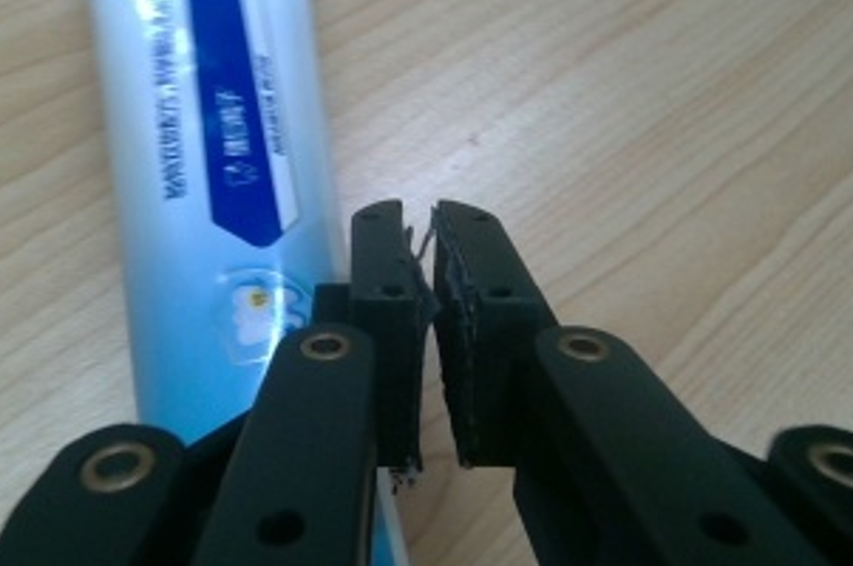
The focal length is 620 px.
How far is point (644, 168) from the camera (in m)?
0.153
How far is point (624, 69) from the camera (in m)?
0.163
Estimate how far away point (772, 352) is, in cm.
14.1
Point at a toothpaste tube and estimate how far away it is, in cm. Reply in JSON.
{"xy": [202, 15], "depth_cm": 11.5}
